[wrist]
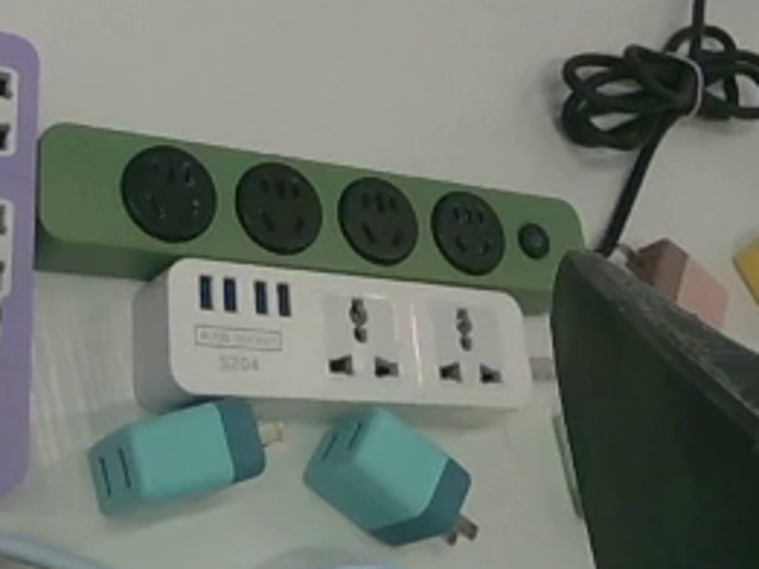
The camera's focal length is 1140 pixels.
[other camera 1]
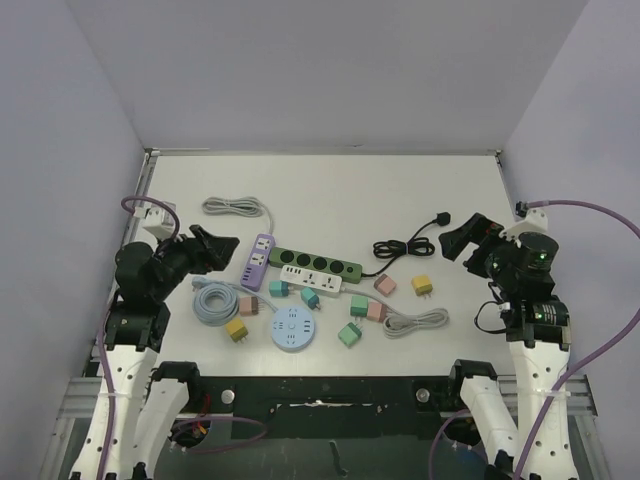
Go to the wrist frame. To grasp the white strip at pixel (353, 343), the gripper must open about 1.9 inches.
